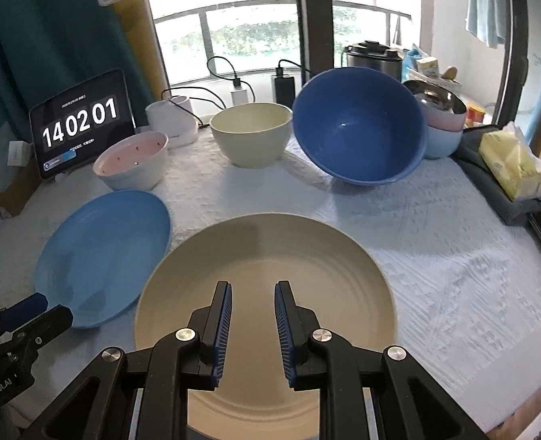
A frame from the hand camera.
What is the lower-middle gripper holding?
Nothing
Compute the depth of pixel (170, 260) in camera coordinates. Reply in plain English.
I'd say 7.9 inches.
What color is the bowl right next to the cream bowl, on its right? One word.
Blue
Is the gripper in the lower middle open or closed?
Open
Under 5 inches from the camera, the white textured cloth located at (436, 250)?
No.
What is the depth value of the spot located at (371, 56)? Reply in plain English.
Approximately 10.3 inches.
